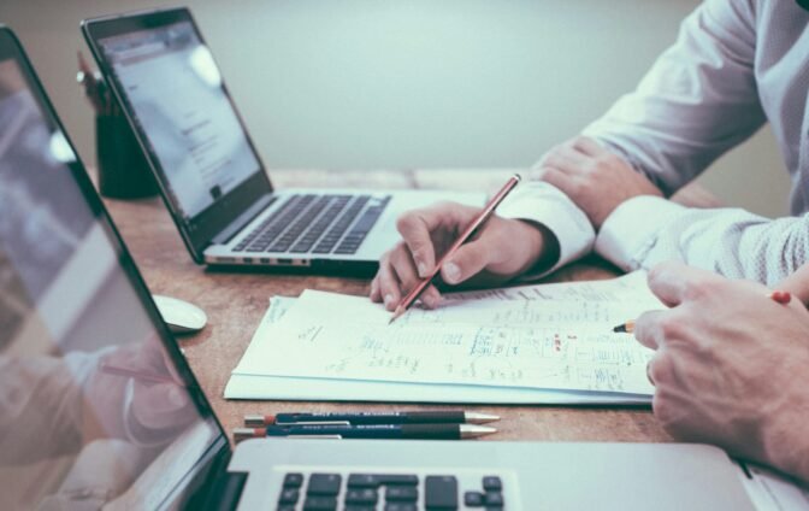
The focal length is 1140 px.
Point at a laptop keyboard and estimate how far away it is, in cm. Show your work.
Location: (317, 224)
Endpoints: (234, 247), (389, 201)
Size in the image = √((389 - 234)² + (247 - 201)²) = 162 px
Real size ≈ 13.2 cm
Distance = focal length · real size / size in the image = 1140 · 13.2 / 162 = 92.9 cm
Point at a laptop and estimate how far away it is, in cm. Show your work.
Location: (230, 160)
Endpoints: (82, 27), (364, 272)
Size in the image = √((364 - 82)² + (272 - 27)²) = 374 px
Real size ≈ 30.0 cm
Distance = focal length · real size / size in the image = 1140 · 30.0 / 374 = 91.4 cm
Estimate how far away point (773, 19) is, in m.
0.93
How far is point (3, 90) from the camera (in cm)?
53.5
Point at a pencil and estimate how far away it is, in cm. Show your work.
Location: (772, 295)
Endpoints: (613, 330), (791, 295)
Size in the image = √((791 - 613)² + (330 - 295)²) = 181 px
Real size ≈ 10.1 cm
Distance = focal length · real size / size in the image = 1140 · 10.1 / 181 = 63.6 cm
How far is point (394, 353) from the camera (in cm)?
69.7
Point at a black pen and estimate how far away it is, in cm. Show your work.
Location: (371, 432)
Endpoints: (234, 432), (496, 432)
Size in the image = 496 - 234 = 262 px
Real size ≈ 14.2 cm
Distance = focal length · real size / size in the image = 1140 · 14.2 / 262 = 61.8 cm
